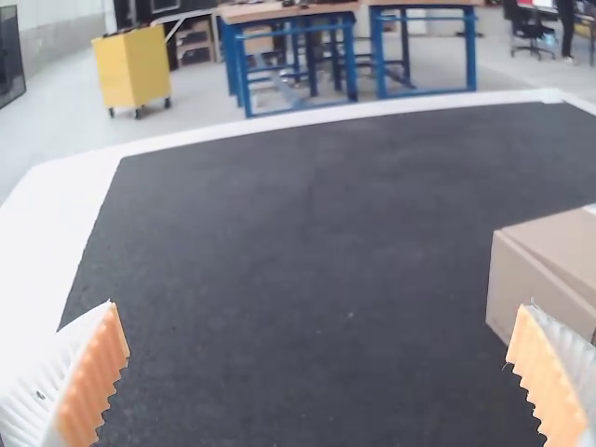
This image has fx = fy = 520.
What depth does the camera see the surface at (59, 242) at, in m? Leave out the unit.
0.619
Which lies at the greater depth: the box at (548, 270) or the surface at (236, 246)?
surface at (236, 246)
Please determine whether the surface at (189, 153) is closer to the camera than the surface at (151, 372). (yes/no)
no
